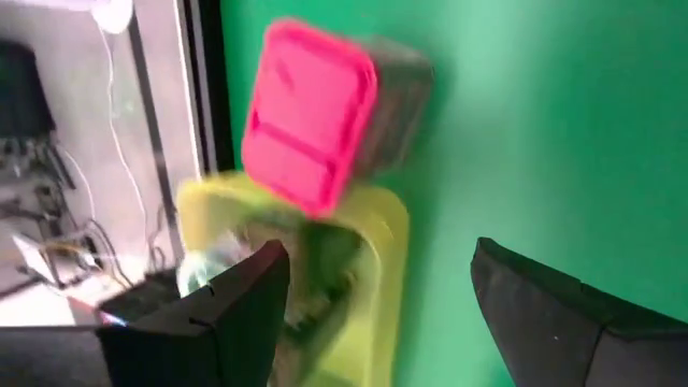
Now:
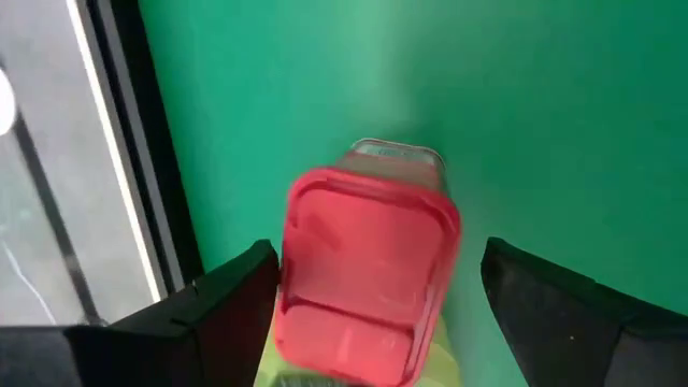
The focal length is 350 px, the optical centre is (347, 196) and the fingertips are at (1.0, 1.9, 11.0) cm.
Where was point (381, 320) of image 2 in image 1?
[312, 151]
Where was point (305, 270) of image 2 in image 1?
[269, 102]
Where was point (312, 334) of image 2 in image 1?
[267, 154]
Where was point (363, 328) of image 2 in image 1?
[300, 154]
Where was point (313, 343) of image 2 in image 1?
[267, 160]
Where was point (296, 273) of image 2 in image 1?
[262, 103]
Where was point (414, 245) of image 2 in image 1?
[341, 94]
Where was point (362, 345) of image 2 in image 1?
[298, 167]
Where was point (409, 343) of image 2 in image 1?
[328, 173]
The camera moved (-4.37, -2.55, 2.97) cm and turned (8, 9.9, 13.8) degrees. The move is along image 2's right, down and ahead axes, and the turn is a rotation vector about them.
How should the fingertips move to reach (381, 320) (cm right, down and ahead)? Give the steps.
In image 1: (312, 151)
Lens distortion: small
Corrected for the turn = (312, 151) rotated by (-8, -9.9, -13.8) degrees = (246, 216)
Parallax in x = 246 - 381 = -135 px
Pixels from centre = 246 - 347 = -101 px
Depth = (focal length * move right - pixels from centre * move ahead) / parallax = (350 * (-4.37) - (-101) * 2.97) / (-135) = (-1529.5 - (-299.97)) / (-135) = -1229.53 / (-135) = 9.1 cm
Right of the camera = (x - centre x) * depth / focal length = (381 - 347) * 9.1 / 350 = 0.9 cm
Down from the camera = (y - centre y) * depth / focal length = (320 - 196) * 9.1 / 350 = 3.2 cm
Offset = (right, down, depth) - fingertips = (0.9, 3.2, 9.1) - (1.0, 1.9, 11.0) = (-0.1, 1.3, -1.9) cm
If I closed now, would that point be between the fingertips? yes
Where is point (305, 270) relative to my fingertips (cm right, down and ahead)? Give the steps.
In image 1: (269, 102)
Lens distortion: small
Corrected for the turn = (269, 102) rotated by (-8, -9.9, -13.8) degrees = (190, 178)
Parallax in x = 190 - 305 = -115 px
Pixels from centre = 190 - 347 = -157 px
Depth = (focal length * move right - pixels from centre * move ahead) / parallax = (350 * (-4.37) - (-157) * 2.97) / (-115) = (-1529.5 - (-466.29)) / (-115) = -1063.21 / (-115) = 9.2 cm
Right of the camera = (x - centre x) * depth / focal length = (305 - 347) * 9.2 / 350 = -1.1 cm
Down from the camera = (y - centre y) * depth / focal length = (270 - 196) * 9.2 / 350 = 1.9 cm
Offset = (right, down, depth) - fingertips = (-1.1, 1.9, 9.2) - (1.0, 1.9, 11.0) = (-2.1, 0.0, -1.8) cm
If I closed now, would that point be between the fingertips? maybe
